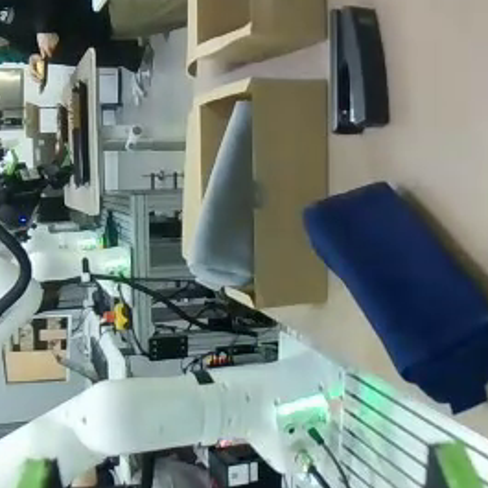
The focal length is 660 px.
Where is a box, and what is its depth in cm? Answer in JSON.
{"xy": [290, 111], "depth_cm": 65.6}
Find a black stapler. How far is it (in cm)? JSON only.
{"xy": [360, 94], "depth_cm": 55.6}
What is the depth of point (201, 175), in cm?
83.8
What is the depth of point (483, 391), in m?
0.444
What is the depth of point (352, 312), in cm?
65.7
